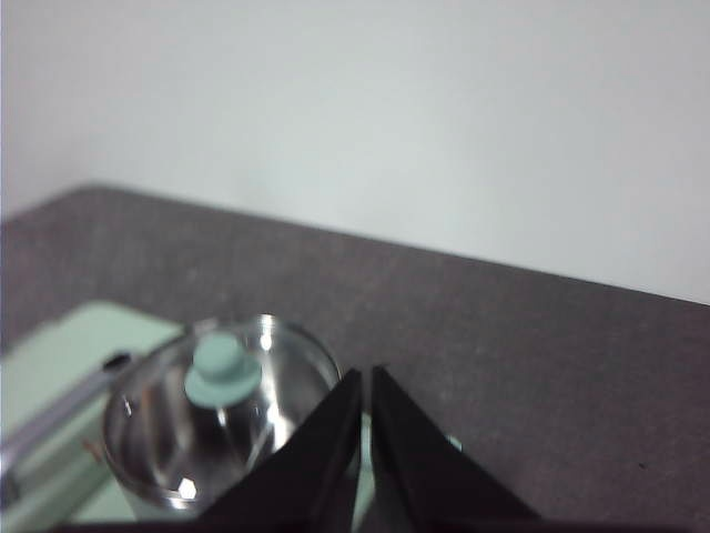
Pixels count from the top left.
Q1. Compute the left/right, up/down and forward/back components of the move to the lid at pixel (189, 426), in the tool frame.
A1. Left 130mm, down 176mm, forward 201mm.

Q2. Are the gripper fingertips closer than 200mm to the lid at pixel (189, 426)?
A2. No.

